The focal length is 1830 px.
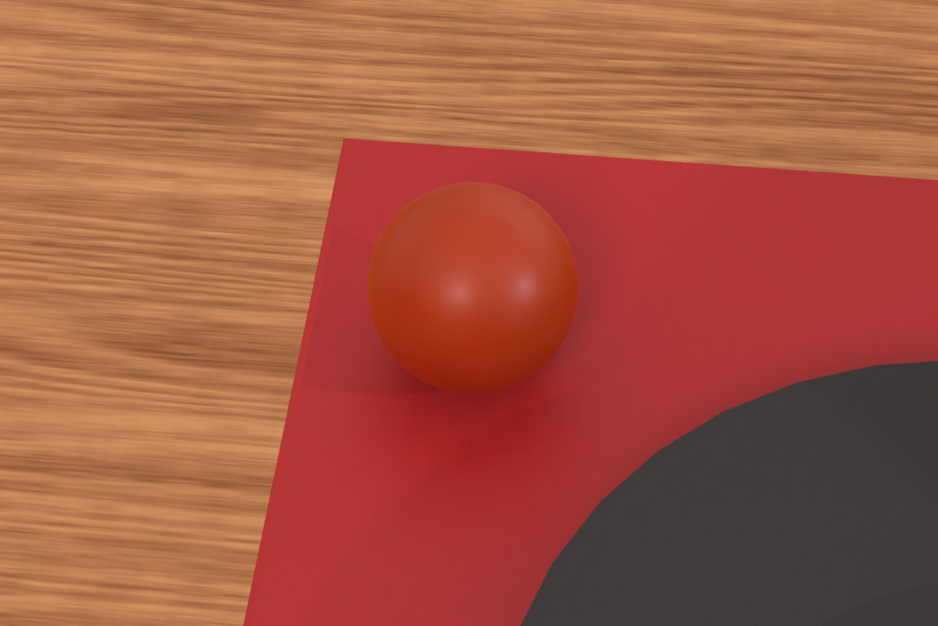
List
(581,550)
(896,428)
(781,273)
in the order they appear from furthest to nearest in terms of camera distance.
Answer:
(781,273) > (896,428) > (581,550)

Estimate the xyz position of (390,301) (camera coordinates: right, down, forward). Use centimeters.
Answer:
(-1.4, -0.2, 33.2)

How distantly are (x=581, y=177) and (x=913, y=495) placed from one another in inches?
4.15

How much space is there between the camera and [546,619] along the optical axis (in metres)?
0.30

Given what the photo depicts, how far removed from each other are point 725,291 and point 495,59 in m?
1.16

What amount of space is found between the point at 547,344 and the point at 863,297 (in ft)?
0.24

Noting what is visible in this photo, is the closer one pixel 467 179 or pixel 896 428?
pixel 896 428

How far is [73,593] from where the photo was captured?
3.881ft

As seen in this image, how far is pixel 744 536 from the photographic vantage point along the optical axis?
31.8cm

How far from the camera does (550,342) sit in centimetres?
33.5

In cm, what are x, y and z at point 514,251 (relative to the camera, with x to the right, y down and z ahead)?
(0.8, -1.1, 32.7)

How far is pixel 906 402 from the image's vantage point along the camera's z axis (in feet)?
1.08

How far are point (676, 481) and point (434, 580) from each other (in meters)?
0.05

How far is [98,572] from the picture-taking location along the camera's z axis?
1193 millimetres

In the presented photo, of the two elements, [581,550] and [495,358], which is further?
[495,358]

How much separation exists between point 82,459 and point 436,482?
949 mm

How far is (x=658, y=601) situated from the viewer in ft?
1.01

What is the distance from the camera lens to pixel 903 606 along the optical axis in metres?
0.32

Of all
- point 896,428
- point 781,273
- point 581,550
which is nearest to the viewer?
point 581,550

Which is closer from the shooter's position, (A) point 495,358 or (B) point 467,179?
(A) point 495,358

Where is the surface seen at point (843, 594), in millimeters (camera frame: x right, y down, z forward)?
(65, 49, 318)

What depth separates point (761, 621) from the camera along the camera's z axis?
0.31m

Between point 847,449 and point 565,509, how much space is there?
5.2 centimetres
